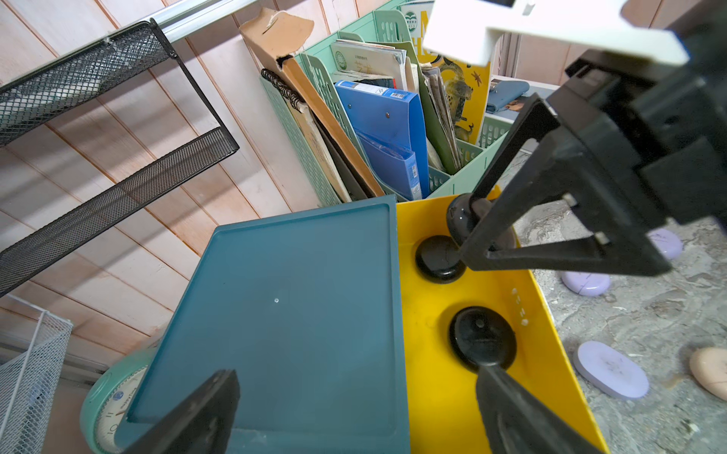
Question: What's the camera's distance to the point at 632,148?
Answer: 3.6 in

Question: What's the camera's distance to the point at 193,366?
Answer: 7.5 in

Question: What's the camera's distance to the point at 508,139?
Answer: 6.3 in

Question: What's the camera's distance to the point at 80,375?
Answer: 18.4 in

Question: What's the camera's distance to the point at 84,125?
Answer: 13.7 in

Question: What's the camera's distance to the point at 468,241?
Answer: 5.9 in

